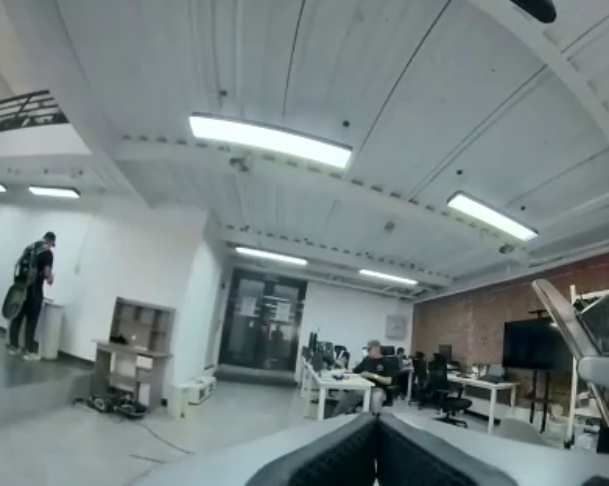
(1) Is the spot at (329, 204) less than 200 cm from the camera?
A: Yes
B: No
Solution: B
(2) From the camera's point of view, which is nearer: the spot at (165, 366) or the spot at (167, 253)?
A: the spot at (167, 253)
B: the spot at (165, 366)
Solution: B
(3) Looking at this photo, is the spot at (320, 245) or the spot at (553, 374) farther from where the picture was taken?
A: the spot at (320, 245)
B: the spot at (553, 374)
Solution: A
(4) From where the camera sits, does the spot at (444, 413) lie nearer than the spot at (468, 274)?
A: Yes
B: No
Solution: A
